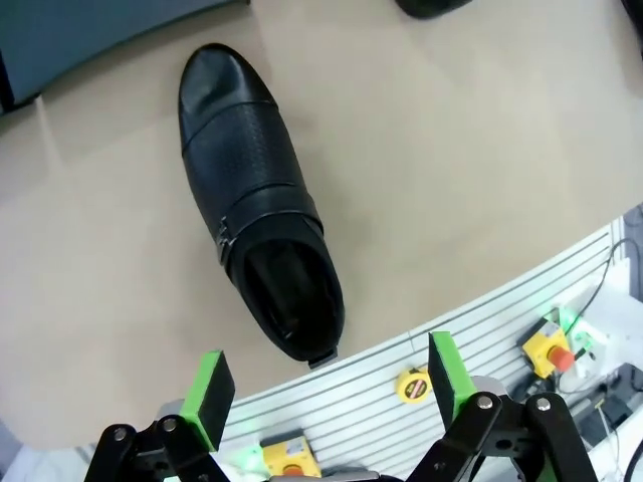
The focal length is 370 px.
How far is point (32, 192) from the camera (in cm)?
28.1
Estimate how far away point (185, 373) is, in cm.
35.2
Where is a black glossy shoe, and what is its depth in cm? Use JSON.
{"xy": [255, 203], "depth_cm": 24.5}
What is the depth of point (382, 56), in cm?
31.1
